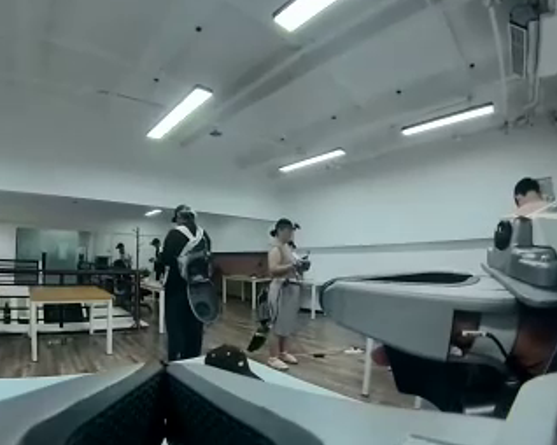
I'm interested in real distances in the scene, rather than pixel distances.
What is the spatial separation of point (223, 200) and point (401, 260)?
3.755 meters

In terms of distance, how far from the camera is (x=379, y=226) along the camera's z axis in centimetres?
563.3

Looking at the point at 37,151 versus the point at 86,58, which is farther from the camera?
the point at 37,151

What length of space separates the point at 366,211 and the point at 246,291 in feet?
11.695

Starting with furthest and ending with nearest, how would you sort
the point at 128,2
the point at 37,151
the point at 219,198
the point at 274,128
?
the point at 219,198 → the point at 274,128 → the point at 37,151 → the point at 128,2

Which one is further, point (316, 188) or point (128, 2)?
point (316, 188)

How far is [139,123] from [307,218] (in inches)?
165.16

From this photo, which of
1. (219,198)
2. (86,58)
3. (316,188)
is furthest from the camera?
(316,188)

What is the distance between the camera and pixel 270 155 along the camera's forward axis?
18.374 ft

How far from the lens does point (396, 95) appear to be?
3.874 m

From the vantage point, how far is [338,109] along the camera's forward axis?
4209 millimetres

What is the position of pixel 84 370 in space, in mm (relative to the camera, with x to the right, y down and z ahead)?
(-1797, 1537, 1907)

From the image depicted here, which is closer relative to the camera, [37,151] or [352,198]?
[37,151]

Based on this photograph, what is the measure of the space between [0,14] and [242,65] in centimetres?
287.4

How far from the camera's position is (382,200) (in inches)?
221.11

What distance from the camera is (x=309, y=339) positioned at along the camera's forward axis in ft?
13.797

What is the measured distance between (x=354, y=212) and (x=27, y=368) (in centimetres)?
609.9

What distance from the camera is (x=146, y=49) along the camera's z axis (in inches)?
101.22

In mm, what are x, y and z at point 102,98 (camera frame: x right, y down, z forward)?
(-2420, -1926, 3100)

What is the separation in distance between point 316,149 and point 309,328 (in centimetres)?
337.0

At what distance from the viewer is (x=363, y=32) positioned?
2.691 metres

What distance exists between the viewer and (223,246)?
737.9 cm

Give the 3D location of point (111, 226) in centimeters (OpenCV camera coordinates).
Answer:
(-418.4, 8.3, 579.2)
